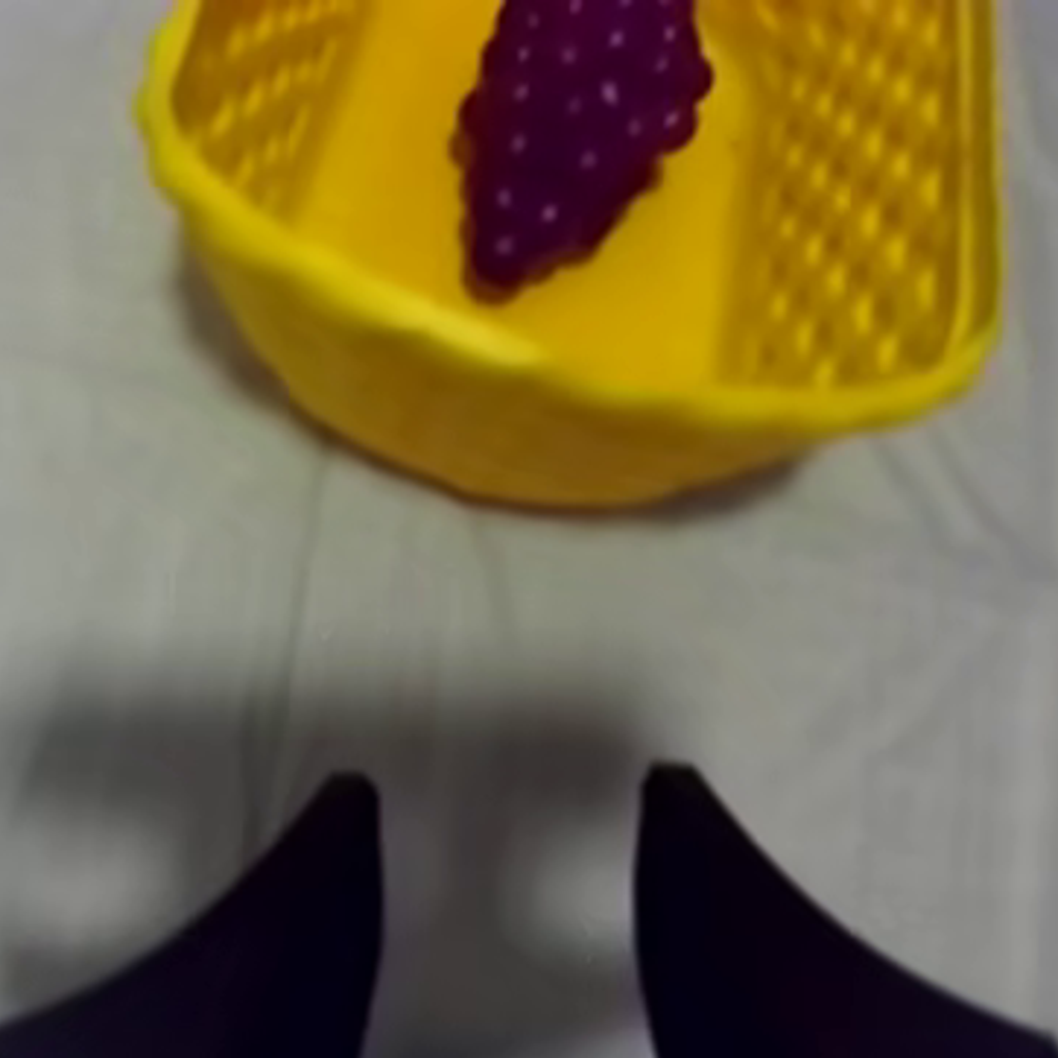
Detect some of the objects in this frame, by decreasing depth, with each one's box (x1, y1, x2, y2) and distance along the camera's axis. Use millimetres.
- yellow plastic basket: [137, 0, 1000, 506]; 295 mm
- purple grape bunch: [456, 0, 713, 295]; 282 mm

